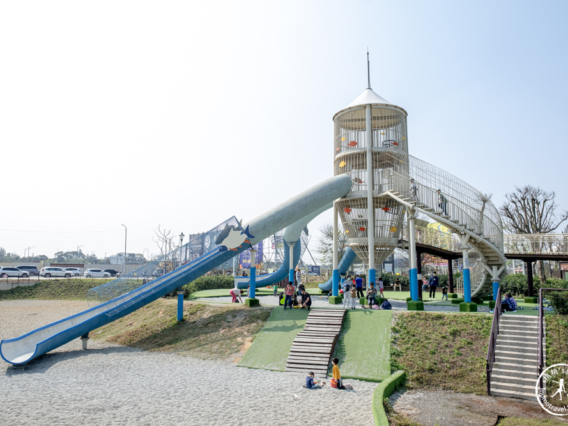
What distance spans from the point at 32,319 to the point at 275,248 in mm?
31270

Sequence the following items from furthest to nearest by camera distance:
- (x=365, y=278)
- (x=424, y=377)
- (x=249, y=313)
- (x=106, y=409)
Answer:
(x=365, y=278), (x=249, y=313), (x=424, y=377), (x=106, y=409)

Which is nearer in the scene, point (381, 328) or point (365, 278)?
point (381, 328)

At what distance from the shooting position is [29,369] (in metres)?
14.5

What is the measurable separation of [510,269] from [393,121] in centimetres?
3522

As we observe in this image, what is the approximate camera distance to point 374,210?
2528cm

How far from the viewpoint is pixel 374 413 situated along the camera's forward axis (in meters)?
9.66

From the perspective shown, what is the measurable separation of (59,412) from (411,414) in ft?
29.1

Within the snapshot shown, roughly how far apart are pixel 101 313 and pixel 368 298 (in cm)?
1221

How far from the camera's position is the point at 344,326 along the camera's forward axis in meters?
16.6

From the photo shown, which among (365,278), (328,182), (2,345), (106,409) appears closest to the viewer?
(106,409)

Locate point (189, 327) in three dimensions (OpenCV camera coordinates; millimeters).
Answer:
(-4554, 5513, 19284)

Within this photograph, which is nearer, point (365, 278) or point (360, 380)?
point (360, 380)

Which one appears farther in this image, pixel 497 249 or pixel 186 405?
pixel 497 249

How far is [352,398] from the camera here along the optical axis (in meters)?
11.3

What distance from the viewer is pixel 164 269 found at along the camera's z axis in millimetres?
23331

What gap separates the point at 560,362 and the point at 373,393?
5.94 meters

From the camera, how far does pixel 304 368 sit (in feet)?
46.1

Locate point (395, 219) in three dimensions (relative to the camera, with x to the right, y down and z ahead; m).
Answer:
(6.97, 0.40, 25.25)

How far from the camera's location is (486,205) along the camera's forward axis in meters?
21.3

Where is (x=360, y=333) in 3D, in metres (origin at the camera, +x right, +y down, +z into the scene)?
(2.99, 4.75, 15.81)

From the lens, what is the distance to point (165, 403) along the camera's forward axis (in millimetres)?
10607

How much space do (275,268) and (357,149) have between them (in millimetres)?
38370
